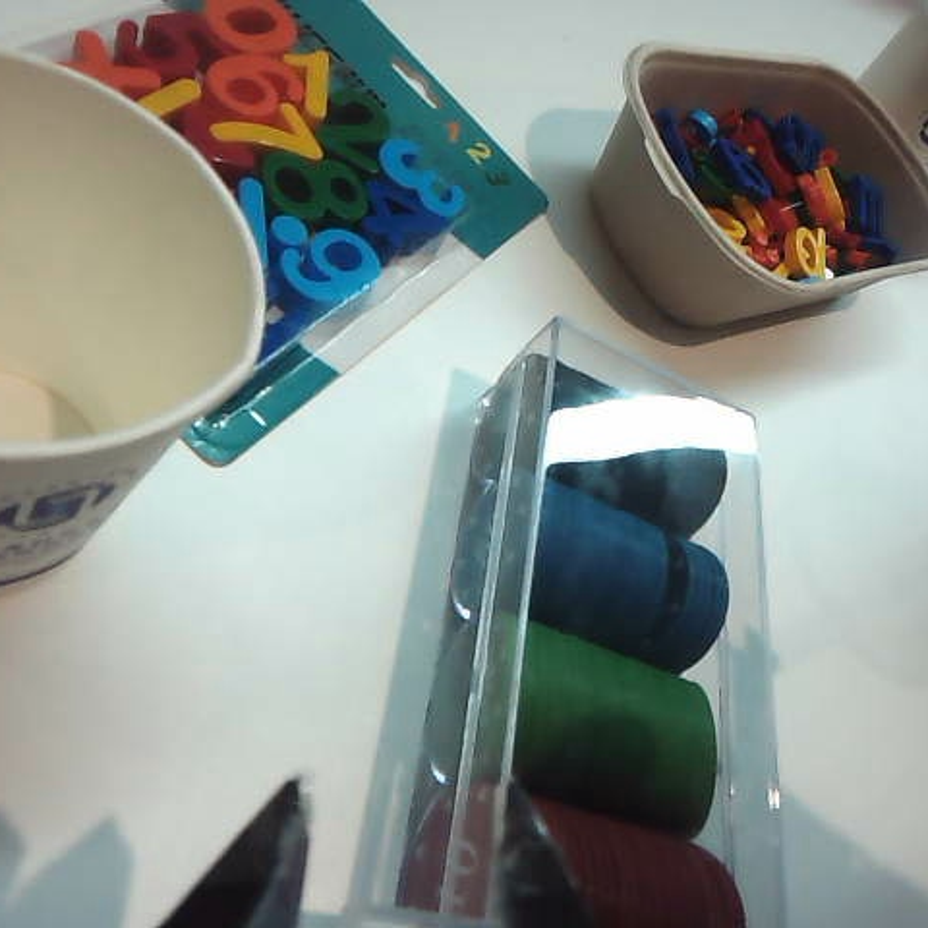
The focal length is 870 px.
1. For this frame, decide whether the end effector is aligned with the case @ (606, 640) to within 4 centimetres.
No.
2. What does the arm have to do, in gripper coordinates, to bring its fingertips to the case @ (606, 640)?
3.8 centimetres to the right / 6.4 centimetres down / 10.5 centimetres forward.
